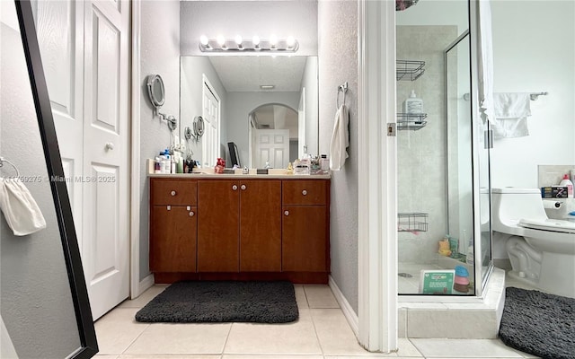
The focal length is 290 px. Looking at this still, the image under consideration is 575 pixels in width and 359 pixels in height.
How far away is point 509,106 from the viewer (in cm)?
254

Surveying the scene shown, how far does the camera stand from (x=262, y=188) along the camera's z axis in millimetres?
2154

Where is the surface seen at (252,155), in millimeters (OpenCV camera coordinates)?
(-324, -217, 2693)

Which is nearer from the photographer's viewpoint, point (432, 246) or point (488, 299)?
point (488, 299)

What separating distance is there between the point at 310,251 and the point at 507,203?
1.60m

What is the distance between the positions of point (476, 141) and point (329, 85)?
1042mm

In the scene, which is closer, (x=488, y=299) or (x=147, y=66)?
(x=488, y=299)

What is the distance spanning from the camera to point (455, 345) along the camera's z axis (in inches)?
51.2

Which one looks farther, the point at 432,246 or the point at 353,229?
the point at 432,246

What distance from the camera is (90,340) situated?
118 cm

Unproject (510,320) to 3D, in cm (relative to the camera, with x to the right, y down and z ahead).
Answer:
(112, 71, 147)

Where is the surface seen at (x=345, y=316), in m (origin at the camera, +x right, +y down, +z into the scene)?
(0.32, 0.75, 1.61)

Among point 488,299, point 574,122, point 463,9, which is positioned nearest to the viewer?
point 488,299

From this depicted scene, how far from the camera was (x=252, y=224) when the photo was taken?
2.15 metres

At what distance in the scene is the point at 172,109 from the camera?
8.21 feet

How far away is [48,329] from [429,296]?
1613 mm

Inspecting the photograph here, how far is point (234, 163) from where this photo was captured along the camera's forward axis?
2684mm

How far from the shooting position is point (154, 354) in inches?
48.3

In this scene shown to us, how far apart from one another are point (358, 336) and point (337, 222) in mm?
727

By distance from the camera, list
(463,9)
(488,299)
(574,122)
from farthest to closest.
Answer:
1. (574,122)
2. (463,9)
3. (488,299)

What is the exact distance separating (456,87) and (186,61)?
2211mm

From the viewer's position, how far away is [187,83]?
8.79 ft

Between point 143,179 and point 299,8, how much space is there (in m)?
2.07
